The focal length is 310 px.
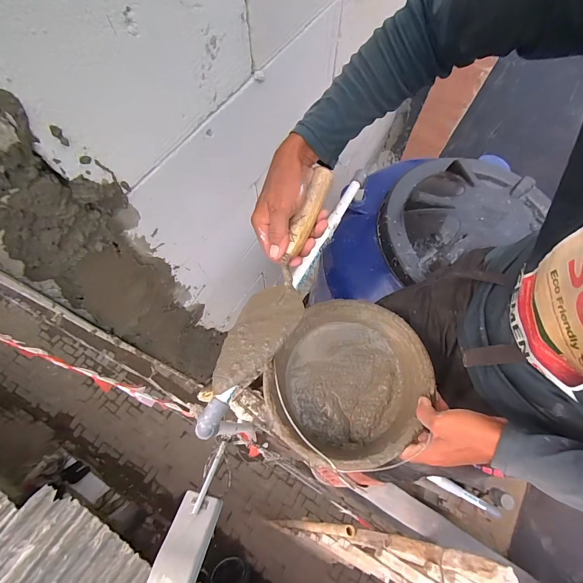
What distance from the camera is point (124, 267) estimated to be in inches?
17.81

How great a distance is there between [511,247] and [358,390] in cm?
35.0

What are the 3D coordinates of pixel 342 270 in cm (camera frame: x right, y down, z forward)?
(12.5, -5.1, 77.4)

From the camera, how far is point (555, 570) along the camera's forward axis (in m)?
1.016

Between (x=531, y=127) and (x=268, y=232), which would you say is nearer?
(x=268, y=232)

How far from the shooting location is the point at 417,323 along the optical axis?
560 millimetres

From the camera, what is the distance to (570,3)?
21.0 cm

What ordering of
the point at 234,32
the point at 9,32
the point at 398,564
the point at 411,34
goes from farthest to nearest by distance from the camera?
the point at 398,564
the point at 234,32
the point at 411,34
the point at 9,32

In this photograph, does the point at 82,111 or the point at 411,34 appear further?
the point at 411,34

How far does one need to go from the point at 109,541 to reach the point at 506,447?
7.132ft

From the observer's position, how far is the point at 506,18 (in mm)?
254

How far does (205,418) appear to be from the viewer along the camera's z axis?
1.697ft

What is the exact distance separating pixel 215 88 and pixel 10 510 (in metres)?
2.378

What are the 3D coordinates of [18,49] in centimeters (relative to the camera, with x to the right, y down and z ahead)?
(-20.6, -18.2, 23.7)

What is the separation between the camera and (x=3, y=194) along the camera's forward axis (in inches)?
11.45

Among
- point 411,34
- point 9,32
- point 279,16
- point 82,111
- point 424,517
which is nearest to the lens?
point 9,32

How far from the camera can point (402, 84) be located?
0.366 metres

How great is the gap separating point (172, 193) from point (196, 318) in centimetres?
29.3

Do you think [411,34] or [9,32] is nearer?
[9,32]

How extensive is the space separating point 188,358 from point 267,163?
0.534m

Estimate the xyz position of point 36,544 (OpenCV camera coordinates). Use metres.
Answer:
(-1.314, 1.305, 1.617)

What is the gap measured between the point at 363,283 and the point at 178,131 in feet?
1.678

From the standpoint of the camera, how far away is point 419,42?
33.3 cm
